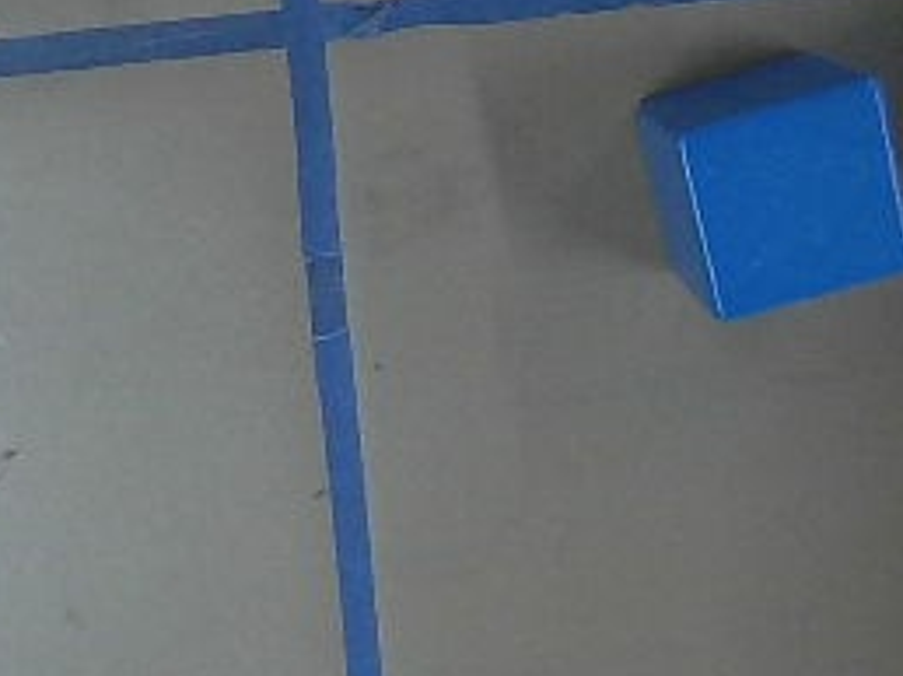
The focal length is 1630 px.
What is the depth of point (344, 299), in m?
0.443
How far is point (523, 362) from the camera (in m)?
0.448
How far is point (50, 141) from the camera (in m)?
0.430
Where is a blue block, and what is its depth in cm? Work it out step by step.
Pixel: (775, 183)
Edges: (750, 71), (807, 298)
Size in the image = √((807 − 750)² + (298 − 71)²) = 234 px
True size ≈ 6.0 cm
Depth = focal length × true size ÷ size in the image = 1630 × 6.0 ÷ 234 = 41.8 cm
